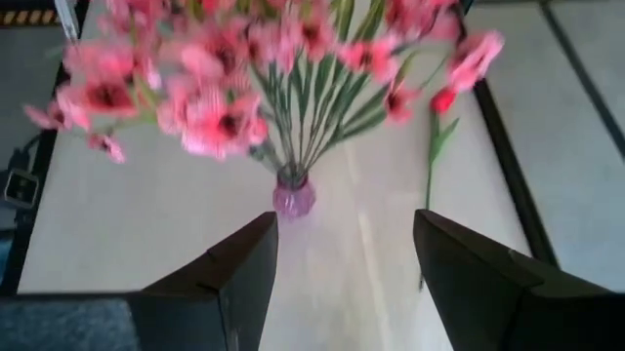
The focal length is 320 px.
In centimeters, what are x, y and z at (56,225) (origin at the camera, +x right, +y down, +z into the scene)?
(-36.7, 7.6, 45.2)

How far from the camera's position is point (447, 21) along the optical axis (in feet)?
0.592

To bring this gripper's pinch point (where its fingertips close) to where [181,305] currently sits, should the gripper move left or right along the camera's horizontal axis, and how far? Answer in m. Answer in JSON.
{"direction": "left", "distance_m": 0.029}

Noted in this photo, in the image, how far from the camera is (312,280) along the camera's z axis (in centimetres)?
43.8

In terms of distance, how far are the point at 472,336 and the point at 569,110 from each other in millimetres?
1938

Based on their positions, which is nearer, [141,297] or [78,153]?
[141,297]

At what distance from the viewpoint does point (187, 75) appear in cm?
13.0

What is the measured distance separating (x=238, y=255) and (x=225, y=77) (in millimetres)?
89

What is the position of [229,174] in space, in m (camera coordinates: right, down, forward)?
(-0.128, 0.002, 0.494)

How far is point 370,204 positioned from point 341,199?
45 millimetres

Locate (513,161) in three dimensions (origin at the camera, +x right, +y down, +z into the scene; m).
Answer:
(0.329, -0.019, 0.513)

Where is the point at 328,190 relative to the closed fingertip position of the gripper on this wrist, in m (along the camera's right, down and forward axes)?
(0.016, 0.009, 0.380)

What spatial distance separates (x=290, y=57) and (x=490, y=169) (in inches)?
17.66

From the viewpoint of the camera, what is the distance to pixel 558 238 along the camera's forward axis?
1277mm

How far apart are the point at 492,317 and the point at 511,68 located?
6.433ft

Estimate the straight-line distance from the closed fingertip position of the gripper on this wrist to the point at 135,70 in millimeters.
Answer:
99

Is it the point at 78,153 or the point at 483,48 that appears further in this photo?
the point at 78,153

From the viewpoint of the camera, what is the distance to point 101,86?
134mm

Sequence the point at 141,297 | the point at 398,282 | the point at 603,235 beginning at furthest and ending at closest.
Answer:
the point at 603,235 > the point at 398,282 > the point at 141,297

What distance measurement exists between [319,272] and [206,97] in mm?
361

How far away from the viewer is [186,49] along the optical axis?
128 mm

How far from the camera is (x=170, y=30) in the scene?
0.139 metres

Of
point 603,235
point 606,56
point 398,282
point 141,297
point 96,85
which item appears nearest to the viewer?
point 141,297

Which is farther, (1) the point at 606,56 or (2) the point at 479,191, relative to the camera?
(1) the point at 606,56

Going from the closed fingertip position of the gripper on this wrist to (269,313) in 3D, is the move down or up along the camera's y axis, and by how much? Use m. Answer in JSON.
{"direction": "down", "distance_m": 0.170}

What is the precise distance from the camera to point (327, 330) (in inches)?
16.44

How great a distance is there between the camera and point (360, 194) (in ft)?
1.604
